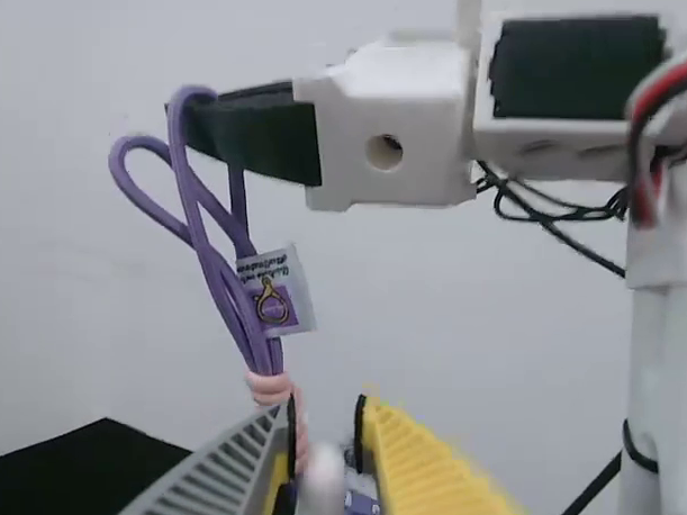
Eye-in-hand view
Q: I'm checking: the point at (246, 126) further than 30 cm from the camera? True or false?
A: False
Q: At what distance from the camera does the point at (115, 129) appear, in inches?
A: Around 32.2 in
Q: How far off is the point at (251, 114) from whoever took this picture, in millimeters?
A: Around 177 mm
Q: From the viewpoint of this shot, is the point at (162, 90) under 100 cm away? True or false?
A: True
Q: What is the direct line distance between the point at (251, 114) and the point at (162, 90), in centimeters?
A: Around 71.3 cm
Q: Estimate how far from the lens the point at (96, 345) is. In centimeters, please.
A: Around 80.1 cm
